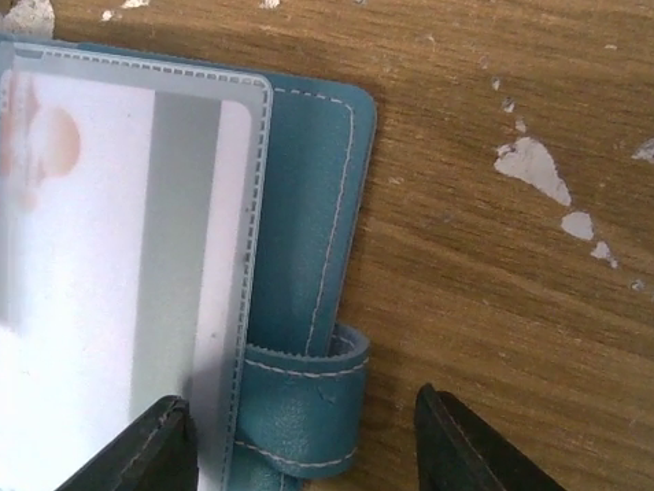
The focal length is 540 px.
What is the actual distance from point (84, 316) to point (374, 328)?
55mm

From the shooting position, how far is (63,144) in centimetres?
9.5

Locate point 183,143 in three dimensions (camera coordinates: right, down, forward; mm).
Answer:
(-24, -17, 89)

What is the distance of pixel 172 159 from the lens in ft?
0.294

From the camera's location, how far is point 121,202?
0.094 metres

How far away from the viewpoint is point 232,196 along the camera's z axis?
0.088 metres

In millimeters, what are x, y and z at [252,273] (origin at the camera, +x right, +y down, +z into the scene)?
(-13, 5, 92)

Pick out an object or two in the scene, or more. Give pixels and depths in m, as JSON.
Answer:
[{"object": "reddish blotch", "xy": [58, 141], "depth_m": 0.096}]

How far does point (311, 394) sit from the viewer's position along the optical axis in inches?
3.51

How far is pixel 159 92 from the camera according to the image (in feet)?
0.291

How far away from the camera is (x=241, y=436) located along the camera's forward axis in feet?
0.308

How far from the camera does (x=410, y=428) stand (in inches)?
3.90

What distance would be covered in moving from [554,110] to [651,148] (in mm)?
16

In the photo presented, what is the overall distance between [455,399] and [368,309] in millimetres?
21

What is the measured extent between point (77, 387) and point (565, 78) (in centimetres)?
10.4
